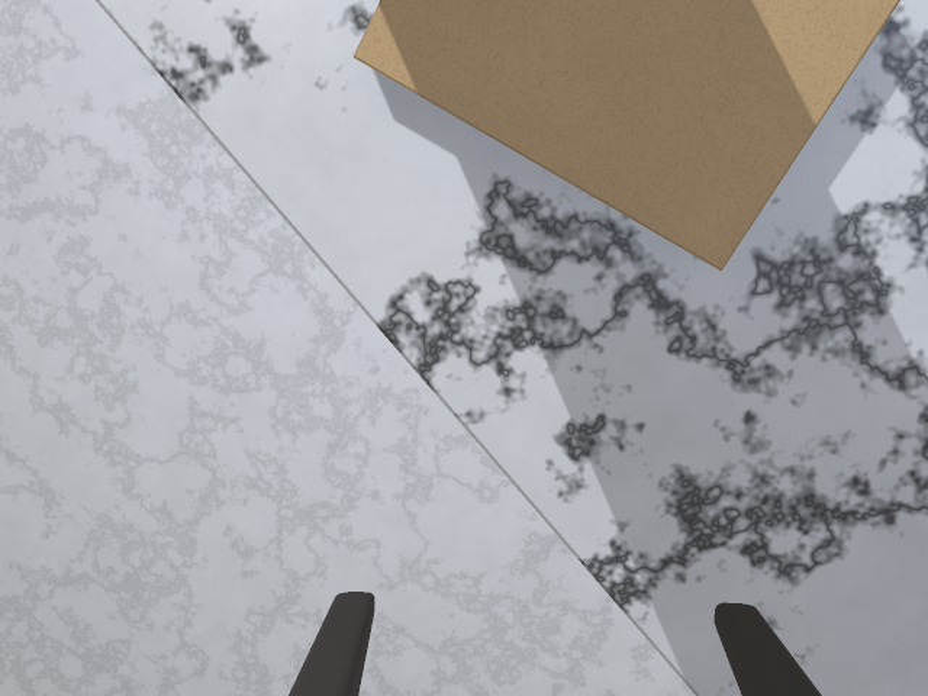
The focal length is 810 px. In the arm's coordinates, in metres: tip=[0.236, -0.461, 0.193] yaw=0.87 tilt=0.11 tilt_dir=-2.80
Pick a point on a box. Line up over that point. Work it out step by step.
Box: pixel (638, 93)
Spot straight below the gripper: (555, 318)
Error right in the picture ~ 0.023 m
Error up in the picture ~ 0.081 m
Picture right, in the arm's axes = (cos(yaw), sin(yaw)) = (cos(0.87), sin(0.87)) = (0.645, 0.764)
Picture up, in the arm's axes = (-sin(yaw), cos(yaw)) = (-0.764, 0.645)
Move = error right * picture right + error up * picture up = 0.023 * (0.645, 0.764) + 0.081 * (-0.764, 0.645) = (-0.047, 0.070) m
Goal = tip + move = (0.236, -0.461) + (-0.047, 0.070) = (0.189, -0.391) m
Length of the move = sqrt((-0.047)**2 + 0.070**2) = 0.084 m
Lined up to begin with (within 0.02 m)? 0.084 >= 0.02, so no
